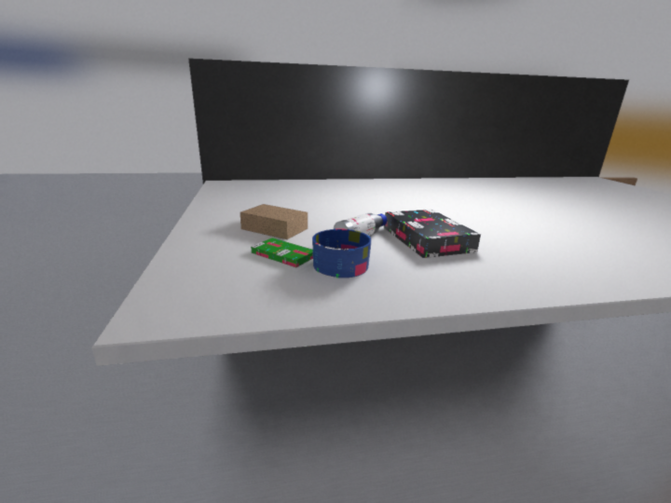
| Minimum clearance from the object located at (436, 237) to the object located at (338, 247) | 112 millimetres |
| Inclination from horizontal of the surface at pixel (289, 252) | 1° |
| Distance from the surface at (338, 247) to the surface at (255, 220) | 213 millimetres |
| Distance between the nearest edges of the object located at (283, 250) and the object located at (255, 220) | 35 millimetres |
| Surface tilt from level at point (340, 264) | 88° |
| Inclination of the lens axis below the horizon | 23° |
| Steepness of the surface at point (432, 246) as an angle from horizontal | 90° |
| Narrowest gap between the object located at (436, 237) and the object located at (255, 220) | 179 millimetres |
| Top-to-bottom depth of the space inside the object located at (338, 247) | 50 millimetres |
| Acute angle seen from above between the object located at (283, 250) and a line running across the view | 33° |
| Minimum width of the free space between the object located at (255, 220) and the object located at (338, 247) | 113 millimetres |
